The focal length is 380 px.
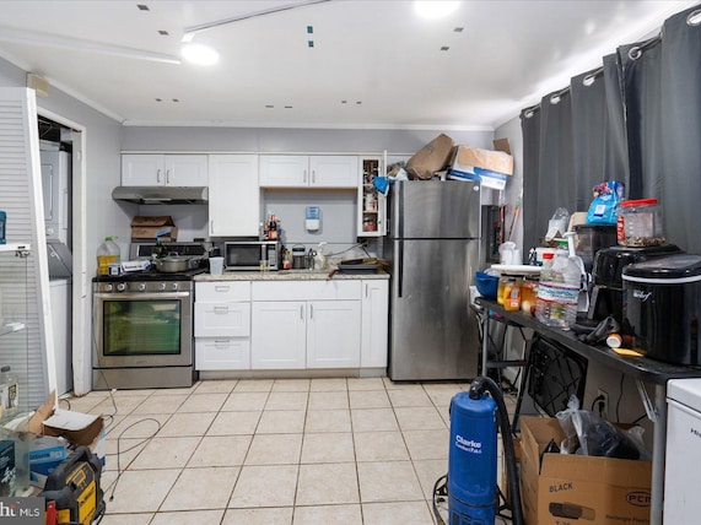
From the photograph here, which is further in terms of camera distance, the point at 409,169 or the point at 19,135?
the point at 409,169

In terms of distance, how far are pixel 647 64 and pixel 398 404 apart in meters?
2.64

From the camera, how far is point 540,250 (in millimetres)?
2075

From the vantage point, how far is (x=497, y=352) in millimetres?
3512

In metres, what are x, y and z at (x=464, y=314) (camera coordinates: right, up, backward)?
(1.03, -0.47, -3.42)

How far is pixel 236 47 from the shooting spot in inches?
91.3

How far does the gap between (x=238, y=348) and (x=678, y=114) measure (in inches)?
132

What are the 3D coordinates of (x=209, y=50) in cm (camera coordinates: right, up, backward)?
(-81, 122, -219)

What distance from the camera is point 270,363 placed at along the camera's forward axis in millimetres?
3496

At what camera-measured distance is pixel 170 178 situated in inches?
148

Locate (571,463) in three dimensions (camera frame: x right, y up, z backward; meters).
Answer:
(0.80, -0.73, -1.37)

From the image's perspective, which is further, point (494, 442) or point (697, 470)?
point (494, 442)

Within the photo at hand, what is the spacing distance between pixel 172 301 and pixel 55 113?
167 centimetres

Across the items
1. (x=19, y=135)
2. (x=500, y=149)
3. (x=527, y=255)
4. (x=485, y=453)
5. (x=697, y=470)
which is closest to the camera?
(x=697, y=470)

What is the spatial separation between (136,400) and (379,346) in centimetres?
209

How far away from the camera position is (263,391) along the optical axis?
3.28 m

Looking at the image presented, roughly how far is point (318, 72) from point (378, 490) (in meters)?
2.64

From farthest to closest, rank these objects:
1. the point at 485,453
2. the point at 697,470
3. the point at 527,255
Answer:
the point at 527,255
the point at 485,453
the point at 697,470

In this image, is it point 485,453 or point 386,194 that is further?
point 386,194

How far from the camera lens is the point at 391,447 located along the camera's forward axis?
2.40 meters

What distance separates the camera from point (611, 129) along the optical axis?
2.02m

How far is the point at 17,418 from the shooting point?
6.31 ft

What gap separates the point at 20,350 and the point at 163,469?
1.00 m
